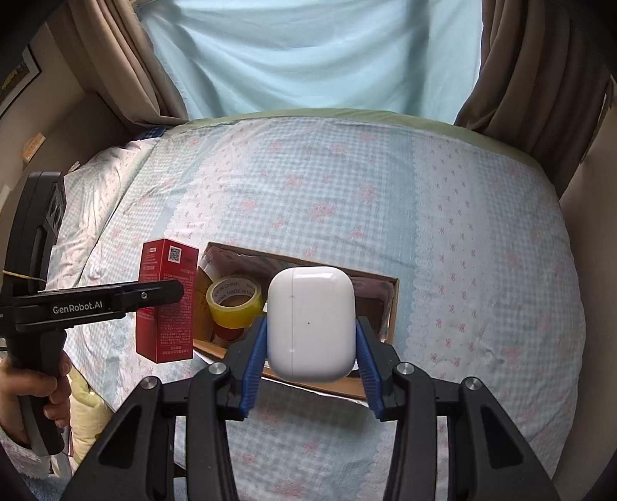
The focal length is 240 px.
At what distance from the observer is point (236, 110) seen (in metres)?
0.936

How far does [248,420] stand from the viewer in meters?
0.337

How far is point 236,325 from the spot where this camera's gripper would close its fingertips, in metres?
0.266

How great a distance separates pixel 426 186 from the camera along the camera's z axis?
0.465 m

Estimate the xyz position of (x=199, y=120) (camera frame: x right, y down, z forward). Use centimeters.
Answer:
(-45.0, -59.6, 77.7)

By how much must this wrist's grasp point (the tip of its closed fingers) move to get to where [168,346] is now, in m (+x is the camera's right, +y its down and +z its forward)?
(-0.114, 0.030, 0.031)

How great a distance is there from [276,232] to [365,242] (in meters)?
0.180

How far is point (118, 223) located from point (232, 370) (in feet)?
2.800

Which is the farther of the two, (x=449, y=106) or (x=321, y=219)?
(x=449, y=106)

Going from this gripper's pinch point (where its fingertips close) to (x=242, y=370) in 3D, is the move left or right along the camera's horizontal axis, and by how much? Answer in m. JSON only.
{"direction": "left", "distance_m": 0.025}

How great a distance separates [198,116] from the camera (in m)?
1.003

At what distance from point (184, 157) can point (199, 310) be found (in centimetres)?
58.7

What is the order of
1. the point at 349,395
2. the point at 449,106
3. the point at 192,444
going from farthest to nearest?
the point at 449,106
the point at 349,395
the point at 192,444

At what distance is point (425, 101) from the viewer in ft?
2.204

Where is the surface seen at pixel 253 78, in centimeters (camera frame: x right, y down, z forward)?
(-23.2, -78.7, 75.5)

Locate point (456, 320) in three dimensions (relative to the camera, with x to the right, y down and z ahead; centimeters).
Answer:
(26.1, 9.9, 35.2)

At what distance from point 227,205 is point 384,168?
15.06 inches

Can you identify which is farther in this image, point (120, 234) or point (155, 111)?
point (155, 111)

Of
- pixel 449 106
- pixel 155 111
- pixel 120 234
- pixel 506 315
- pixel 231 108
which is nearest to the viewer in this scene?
pixel 506 315

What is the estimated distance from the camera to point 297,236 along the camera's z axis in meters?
0.468

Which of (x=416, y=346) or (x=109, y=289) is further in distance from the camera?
(x=416, y=346)

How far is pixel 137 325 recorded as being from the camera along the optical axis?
16.3cm

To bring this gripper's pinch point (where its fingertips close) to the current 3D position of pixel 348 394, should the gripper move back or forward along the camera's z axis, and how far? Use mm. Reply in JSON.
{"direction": "forward", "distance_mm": 128}

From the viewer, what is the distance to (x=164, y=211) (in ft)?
1.905

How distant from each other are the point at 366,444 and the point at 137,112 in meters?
1.331

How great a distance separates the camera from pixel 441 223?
42.5cm

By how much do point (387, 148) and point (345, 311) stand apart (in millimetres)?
555
